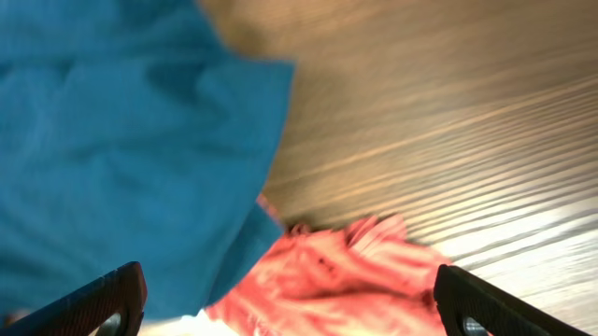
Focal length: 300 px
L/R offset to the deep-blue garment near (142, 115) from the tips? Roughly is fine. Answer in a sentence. The left-right offset of the deep-blue garment with respect to the end effector is 0.14 metres left.
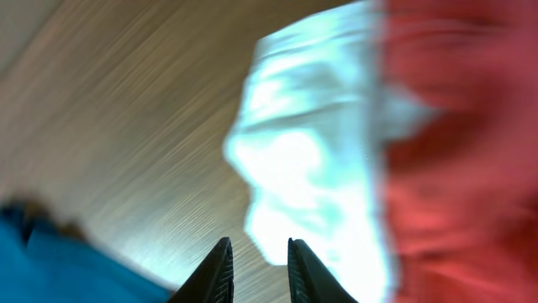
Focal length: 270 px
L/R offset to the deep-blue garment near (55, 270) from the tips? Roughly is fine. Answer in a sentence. The left-right offset of the deep-blue garment with respect to the end effector is 0.24 metres left.
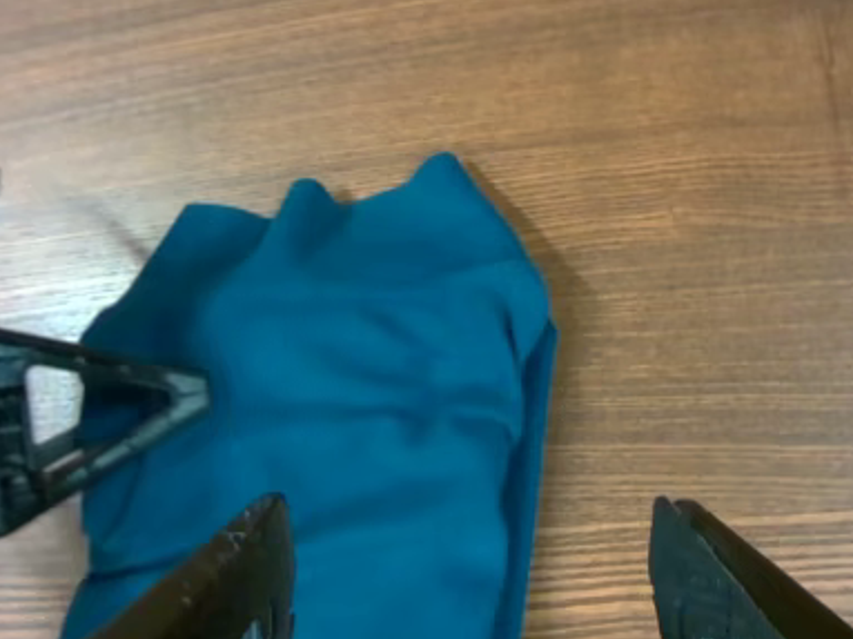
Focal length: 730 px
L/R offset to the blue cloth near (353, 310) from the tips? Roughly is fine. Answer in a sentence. The left-right offset of the blue cloth with respect to the end effector is 0.06 metres left.
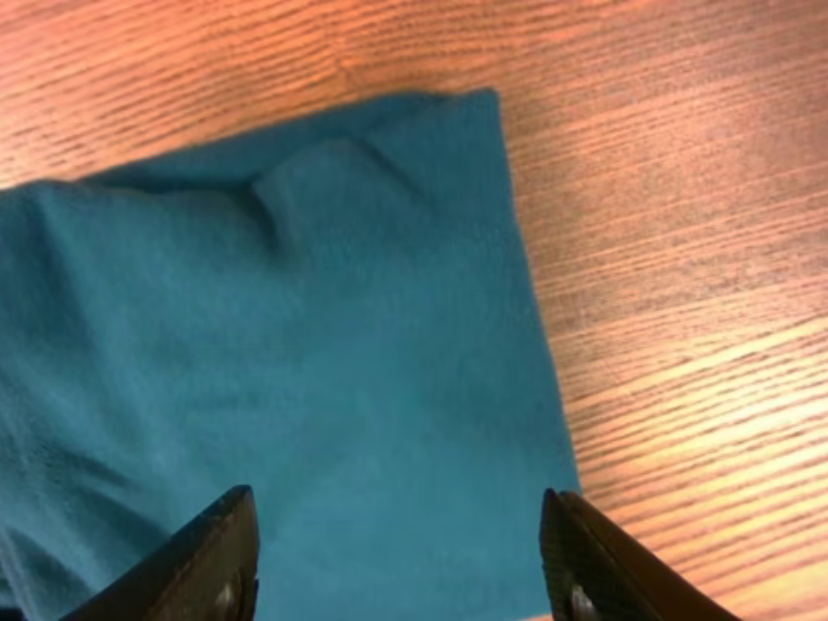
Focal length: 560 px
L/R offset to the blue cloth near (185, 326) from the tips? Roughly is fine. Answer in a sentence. The left-right offset of the blue cloth with respect to the end effector is 0.07 metres left.
